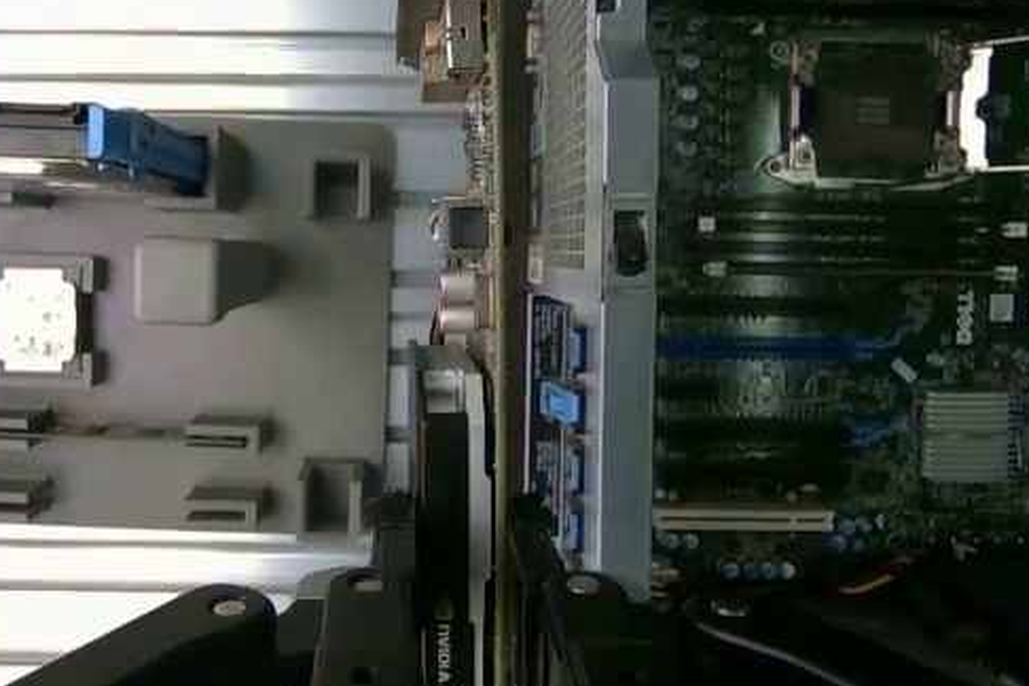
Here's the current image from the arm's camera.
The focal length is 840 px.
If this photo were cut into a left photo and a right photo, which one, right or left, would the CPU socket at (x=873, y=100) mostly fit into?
right
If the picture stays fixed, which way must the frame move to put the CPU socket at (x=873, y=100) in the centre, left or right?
right
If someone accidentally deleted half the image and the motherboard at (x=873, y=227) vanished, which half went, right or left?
right
